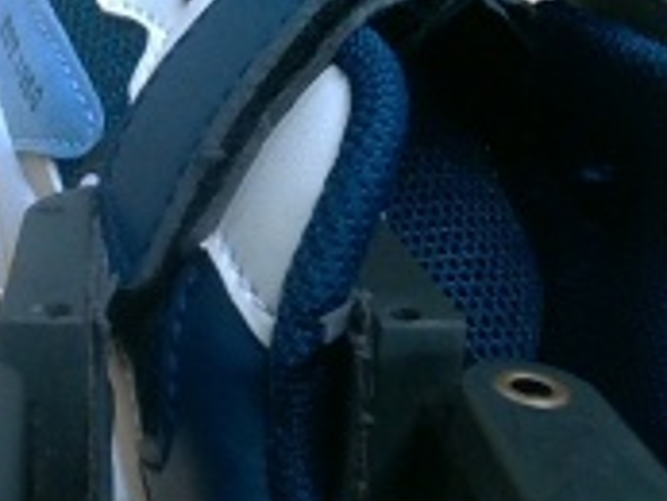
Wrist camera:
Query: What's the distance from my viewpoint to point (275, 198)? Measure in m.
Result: Around 0.079 m.
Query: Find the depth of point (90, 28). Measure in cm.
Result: Approximately 10.9 cm.
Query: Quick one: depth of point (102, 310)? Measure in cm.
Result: It's roughly 8.3 cm from the lens.
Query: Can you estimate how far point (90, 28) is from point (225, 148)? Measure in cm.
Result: The distance is about 4.3 cm.
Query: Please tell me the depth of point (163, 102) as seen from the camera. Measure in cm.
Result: I'd estimate 8.4 cm.
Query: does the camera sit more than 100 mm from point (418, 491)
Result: no
